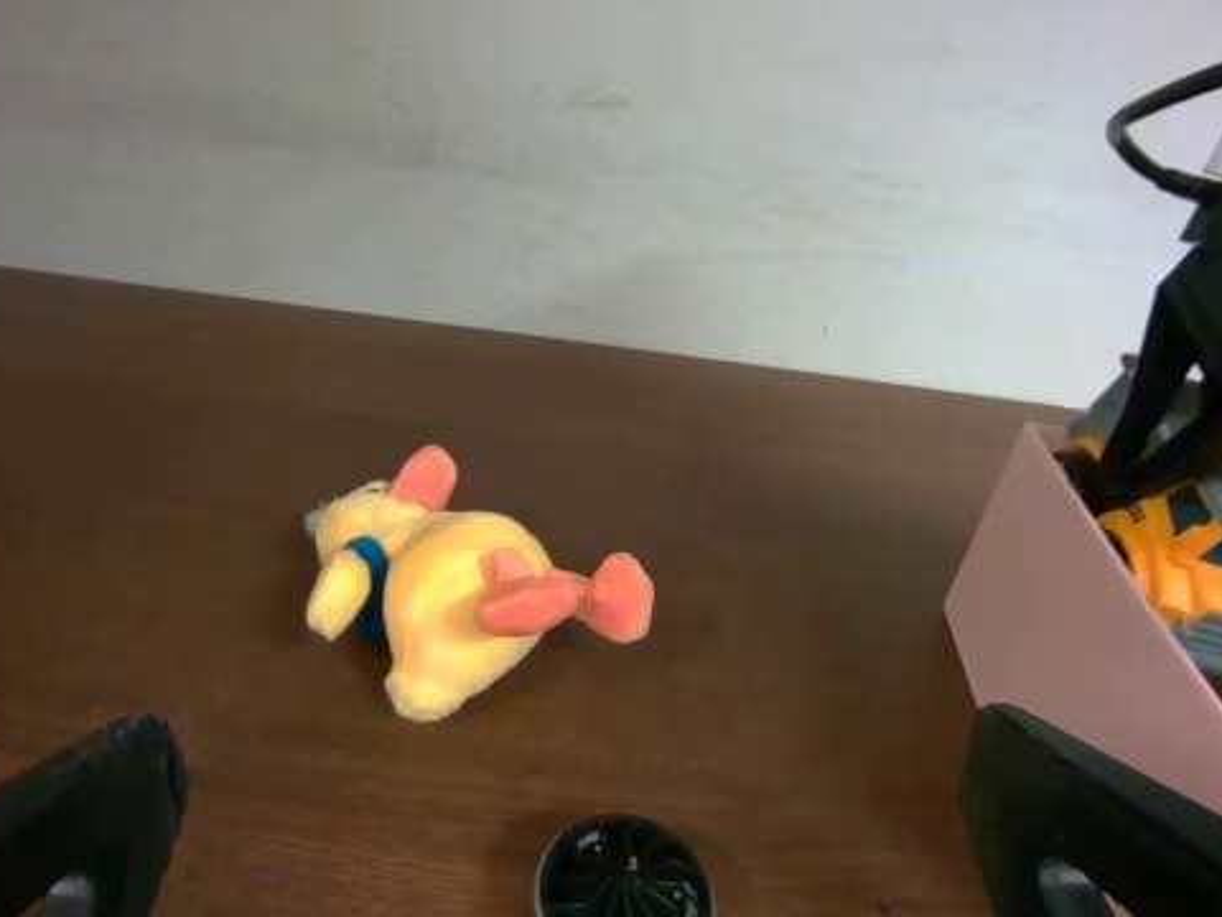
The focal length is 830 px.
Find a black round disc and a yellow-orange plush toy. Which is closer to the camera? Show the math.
Black round disc: at (617, 864), depth ≈ 24.3 cm
Yellow-orange plush toy: at (441, 582), depth ≈ 29.9 cm
Comparison: 24.3 < 29.9
Answer: black round disc
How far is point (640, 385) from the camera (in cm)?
57.4
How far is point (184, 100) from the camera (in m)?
0.560
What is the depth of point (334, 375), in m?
0.538
